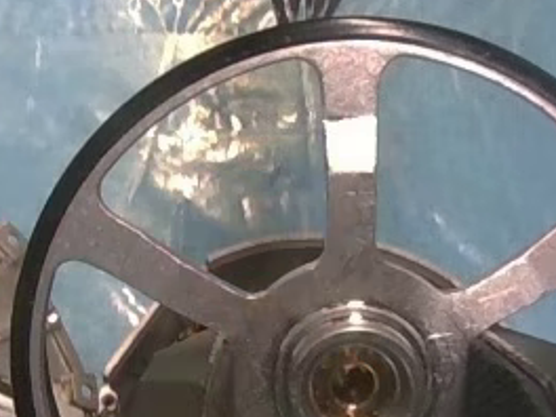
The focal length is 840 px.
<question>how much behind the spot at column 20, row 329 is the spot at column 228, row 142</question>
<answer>0.150 m.</answer>
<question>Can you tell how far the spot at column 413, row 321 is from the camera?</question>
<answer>0.096 m.</answer>
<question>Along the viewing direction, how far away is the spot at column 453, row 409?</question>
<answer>0.096 m.</answer>
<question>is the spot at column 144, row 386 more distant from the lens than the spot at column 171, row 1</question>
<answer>No.</answer>
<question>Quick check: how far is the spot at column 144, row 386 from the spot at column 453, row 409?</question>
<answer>0.039 m.</answer>
